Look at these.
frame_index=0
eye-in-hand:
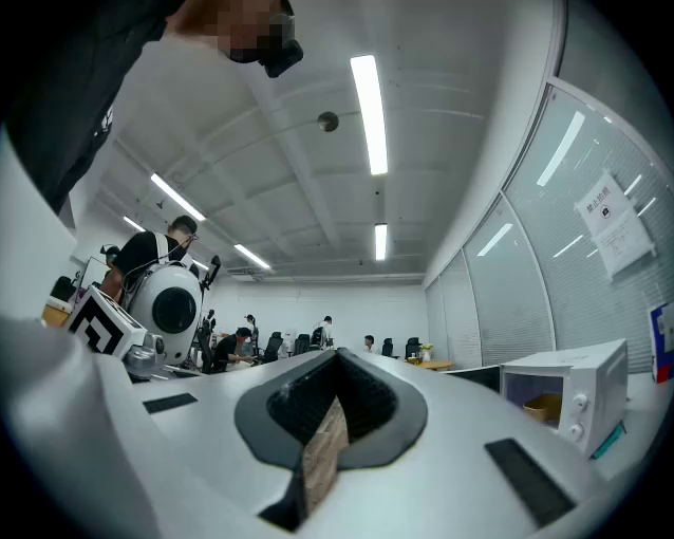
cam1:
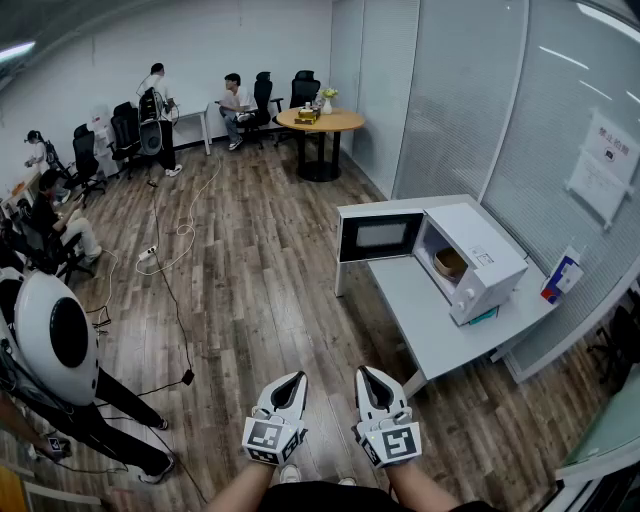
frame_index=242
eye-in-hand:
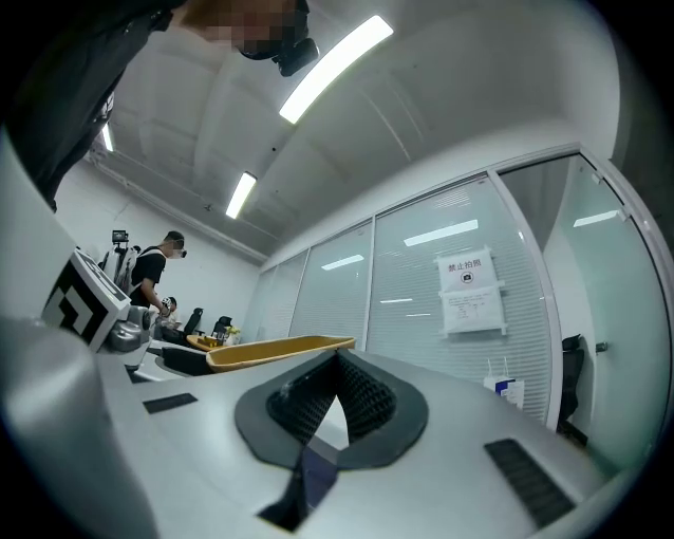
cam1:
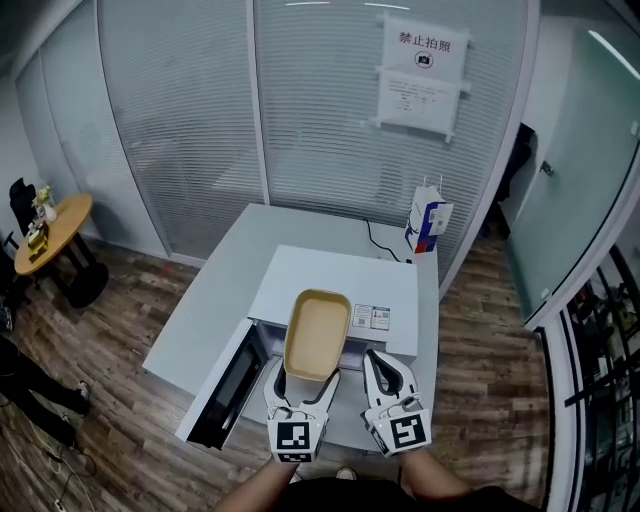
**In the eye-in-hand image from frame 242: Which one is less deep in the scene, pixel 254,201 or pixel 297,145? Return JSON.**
{"estimate": "pixel 297,145"}

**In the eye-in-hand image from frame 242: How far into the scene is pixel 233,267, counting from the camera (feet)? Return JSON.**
{"estimate_ft": 10.9}

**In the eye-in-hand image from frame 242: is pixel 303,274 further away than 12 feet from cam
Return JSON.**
{"estimate": false}

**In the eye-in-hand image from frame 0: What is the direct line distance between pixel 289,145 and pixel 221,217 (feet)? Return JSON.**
{"estimate_ft": 8.7}

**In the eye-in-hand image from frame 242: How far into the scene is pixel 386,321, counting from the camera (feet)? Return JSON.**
{"estimate_ft": 3.3}

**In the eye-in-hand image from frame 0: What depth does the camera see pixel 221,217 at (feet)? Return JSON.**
{"estimate_ft": 11.1}

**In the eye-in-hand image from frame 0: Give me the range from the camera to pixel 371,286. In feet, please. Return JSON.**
{"estimate_ft": 14.2}

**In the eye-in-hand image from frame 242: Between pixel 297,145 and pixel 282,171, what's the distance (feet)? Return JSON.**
{"estimate_ft": 1.9}

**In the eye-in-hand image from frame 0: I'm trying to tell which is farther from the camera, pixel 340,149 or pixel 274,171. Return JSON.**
{"estimate": "pixel 274,171"}

